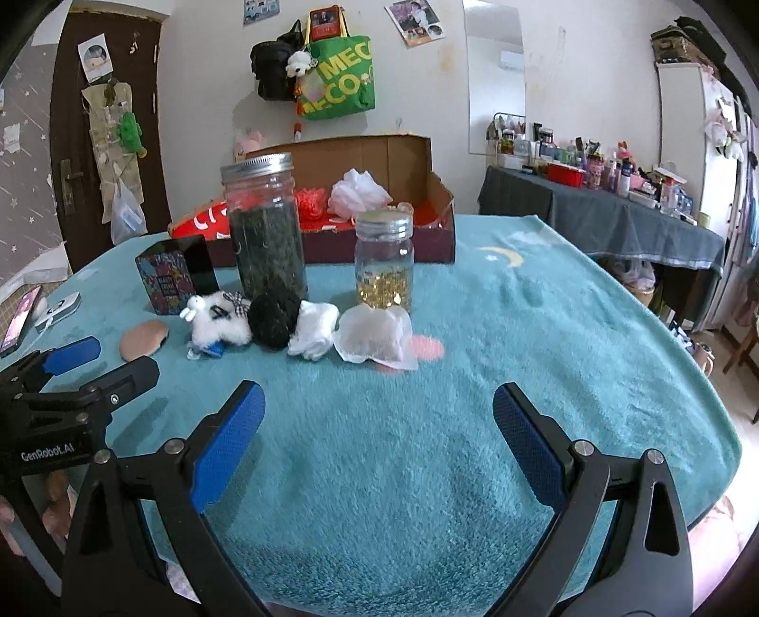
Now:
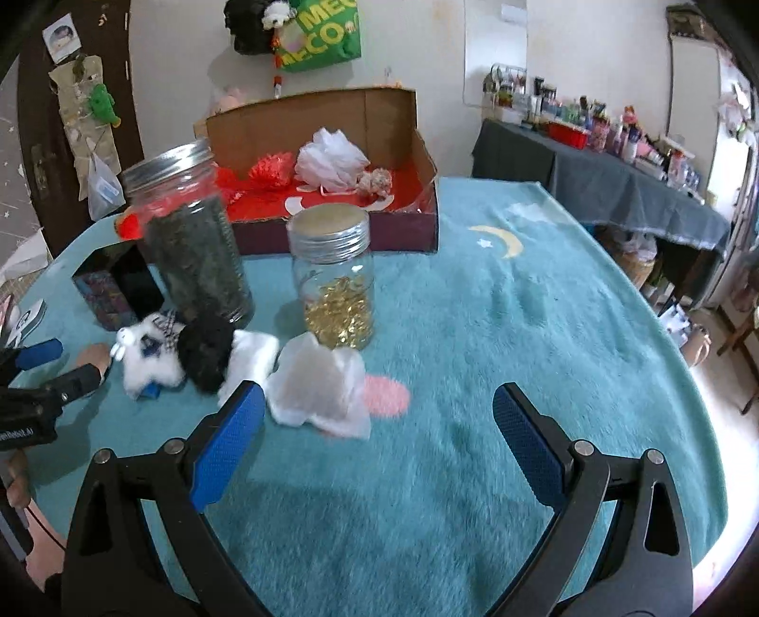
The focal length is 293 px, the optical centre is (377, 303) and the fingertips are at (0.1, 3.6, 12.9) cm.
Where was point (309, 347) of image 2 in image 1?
[365, 310]
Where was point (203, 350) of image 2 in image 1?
[278, 309]
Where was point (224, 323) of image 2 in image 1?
[293, 295]
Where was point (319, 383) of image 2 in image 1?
[375, 333]
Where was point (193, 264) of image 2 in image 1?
[271, 246]
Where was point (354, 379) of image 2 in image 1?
[403, 330]
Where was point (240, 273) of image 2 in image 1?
[303, 265]
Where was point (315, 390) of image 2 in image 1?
[372, 338]
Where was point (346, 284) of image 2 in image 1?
[392, 268]
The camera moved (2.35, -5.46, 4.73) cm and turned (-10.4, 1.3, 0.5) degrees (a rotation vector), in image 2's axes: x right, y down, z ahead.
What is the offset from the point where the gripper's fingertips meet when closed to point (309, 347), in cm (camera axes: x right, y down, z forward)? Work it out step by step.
Match in image 1: (365, 310)
Lens distortion: small
Corrected for the turn = (365, 310) rotated by (10.4, -1.3, -0.5) degrees = (358, 257)
Shift in y = 257 − 347 = -90 px
Pixels from centre = 257 − 303 = -46 px
Depth = (focal length × move down − pixels from centre × move ahead) / shift = (293 × (-5.46) − (-46) × 4.73) / (-90) = (-1599.78 − (-217.58)) / (-90) = -1382.2 / (-90) = 15.4 cm
Right of the camera = (x − centre x) × depth / focal length = (309 − 377) × 15.4 / 293 = -3.6 cm
Down from the camera = (y − centre y) × depth / focal length = (347 − 303) × 15.4 / 293 = 2.3 cm
Offset = (right, down, depth) − fingertips = (-3.6, 2.3, 15.4) − (0.1, 3.6, 12.9) = (-3.7, -1.3, 2.5) cm
Between the fingers? no
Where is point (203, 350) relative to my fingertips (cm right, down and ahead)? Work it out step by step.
Match in image 1: (278, 309)
Lens distortion: large, but it has little effect on this depth
Corrected for the turn = (278, 309) rotated by (10.4, -1.3, -0.5) degrees = (269, 256)
Shift in y = 256 − 350 = -94 px
Pixels from centre = 256 − 303 = -47 px
Depth = (focal length × move down − pixels from centre × move ahead) / shift = (293 × (-5.46) − (-47) × 4.73) / (-94) = (-1599.78 − (-222.31)) / (-94) = -1377.47 / (-94) = 14.7 cm
Right of the camera ≈ -10.1 cm
Down from the camera ≈ 2.8 cm
Offset = (right, down, depth) − fingertips = (-10.1, 2.8, 14.7) − (0.1, 3.6, 12.9) = (-10.2, -0.8, 1.8) cm
Between the fingers? no
